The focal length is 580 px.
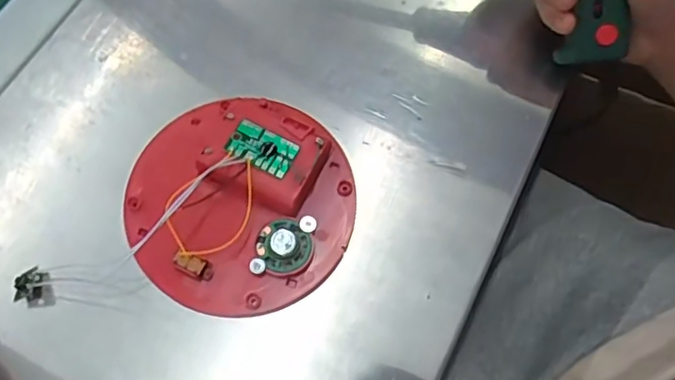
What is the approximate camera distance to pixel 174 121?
0.336 m

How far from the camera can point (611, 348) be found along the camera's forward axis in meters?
0.405

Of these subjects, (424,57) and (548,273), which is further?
(548,273)

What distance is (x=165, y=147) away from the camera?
0.328 metres

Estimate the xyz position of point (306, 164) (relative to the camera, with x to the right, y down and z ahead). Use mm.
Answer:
(-16, -13, 307)

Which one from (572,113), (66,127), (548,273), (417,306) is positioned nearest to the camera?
(417,306)

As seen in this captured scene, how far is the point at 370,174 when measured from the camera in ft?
1.070

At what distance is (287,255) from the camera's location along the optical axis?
29.5 centimetres

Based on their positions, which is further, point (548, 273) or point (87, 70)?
point (548, 273)

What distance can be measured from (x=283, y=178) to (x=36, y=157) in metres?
0.146

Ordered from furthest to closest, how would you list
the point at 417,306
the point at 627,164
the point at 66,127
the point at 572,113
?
the point at 627,164, the point at 572,113, the point at 66,127, the point at 417,306

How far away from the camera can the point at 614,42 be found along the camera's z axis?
0.332 m

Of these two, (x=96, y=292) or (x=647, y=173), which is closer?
(x=96, y=292)

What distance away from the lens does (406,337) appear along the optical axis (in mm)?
301

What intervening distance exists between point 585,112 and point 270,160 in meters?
0.232

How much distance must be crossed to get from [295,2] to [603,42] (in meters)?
0.190

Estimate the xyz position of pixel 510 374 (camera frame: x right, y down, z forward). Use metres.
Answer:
(0.124, 0.132, 0.416)

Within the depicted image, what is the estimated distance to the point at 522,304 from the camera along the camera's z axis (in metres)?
0.455

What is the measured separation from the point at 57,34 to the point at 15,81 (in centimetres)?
3.9

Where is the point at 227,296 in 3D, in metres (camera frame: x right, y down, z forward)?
(-0.056, 0.054, 0.295)

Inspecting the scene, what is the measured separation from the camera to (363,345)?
0.296 meters

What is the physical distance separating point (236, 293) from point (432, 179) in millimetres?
125

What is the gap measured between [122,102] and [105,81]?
20mm
